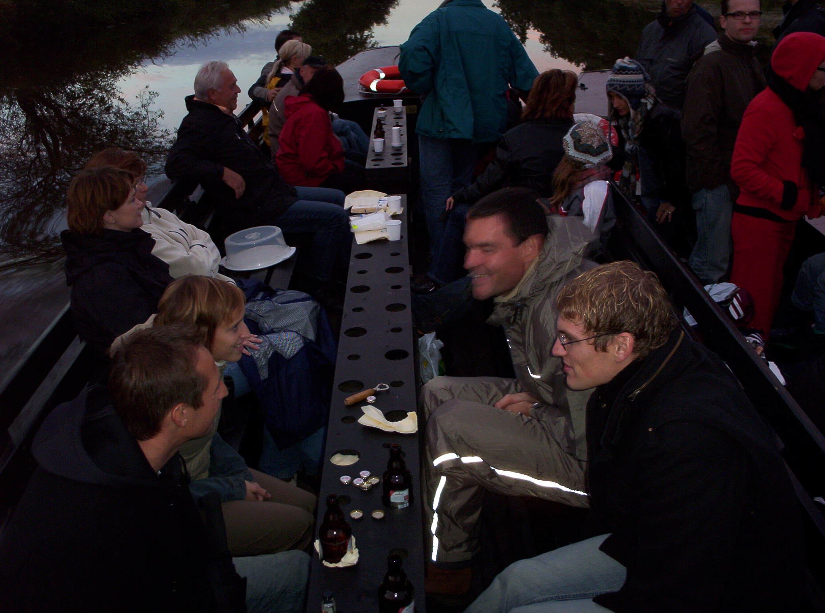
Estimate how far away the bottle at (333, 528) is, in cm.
186.1
